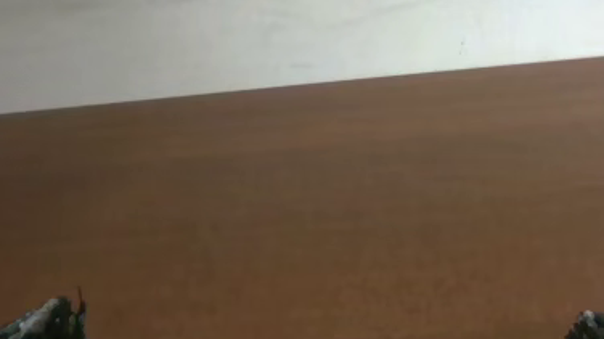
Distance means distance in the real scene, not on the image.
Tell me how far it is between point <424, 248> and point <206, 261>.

Approx. 15.6 centimeters

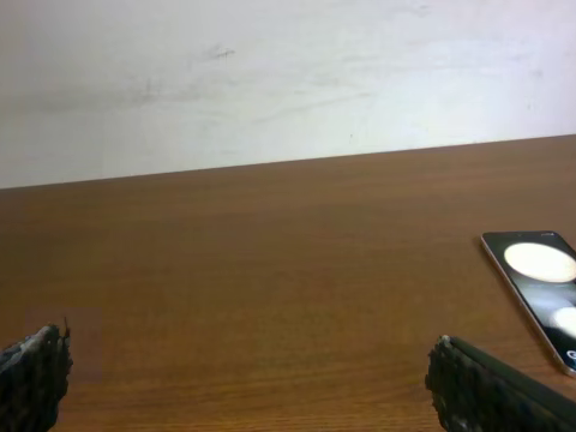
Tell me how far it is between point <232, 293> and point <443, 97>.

Approx. 44.3 centimeters

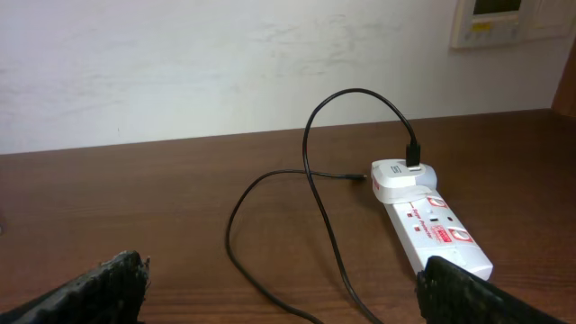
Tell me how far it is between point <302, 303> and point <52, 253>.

Approx. 31.7 centimeters

